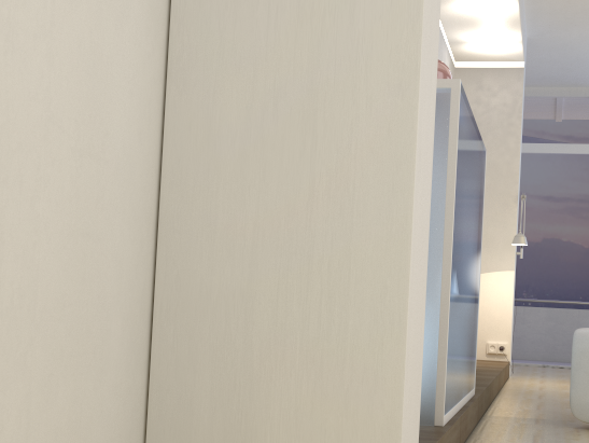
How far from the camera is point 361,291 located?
2.53 meters

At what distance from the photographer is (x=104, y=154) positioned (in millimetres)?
2397

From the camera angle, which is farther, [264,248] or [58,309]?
[264,248]

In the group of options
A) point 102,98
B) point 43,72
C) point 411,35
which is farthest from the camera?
point 411,35

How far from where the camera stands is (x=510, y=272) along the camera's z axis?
9.63 m

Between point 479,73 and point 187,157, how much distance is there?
768 centimetres

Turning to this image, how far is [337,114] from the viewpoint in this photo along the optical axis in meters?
2.59

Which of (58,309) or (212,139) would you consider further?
(212,139)

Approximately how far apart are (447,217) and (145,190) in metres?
1.56

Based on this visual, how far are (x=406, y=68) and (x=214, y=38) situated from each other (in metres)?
0.55

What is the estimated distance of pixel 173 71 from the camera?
107 inches

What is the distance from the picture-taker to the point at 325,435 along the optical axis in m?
2.51

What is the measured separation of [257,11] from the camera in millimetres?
2681

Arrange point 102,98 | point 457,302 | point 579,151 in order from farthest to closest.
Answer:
1. point 579,151
2. point 457,302
3. point 102,98

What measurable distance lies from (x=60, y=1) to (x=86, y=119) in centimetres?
27

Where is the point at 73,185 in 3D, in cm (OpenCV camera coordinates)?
(-51, -8, 225)

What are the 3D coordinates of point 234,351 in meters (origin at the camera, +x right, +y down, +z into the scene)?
(-0.16, 0.36, 2.60)

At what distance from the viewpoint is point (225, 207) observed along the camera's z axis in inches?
104

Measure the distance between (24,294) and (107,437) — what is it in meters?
0.56

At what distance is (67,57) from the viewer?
221 cm

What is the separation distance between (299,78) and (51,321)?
0.96 meters

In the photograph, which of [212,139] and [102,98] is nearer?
[102,98]

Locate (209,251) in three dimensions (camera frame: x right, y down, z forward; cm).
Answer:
(-23, 8, 265)
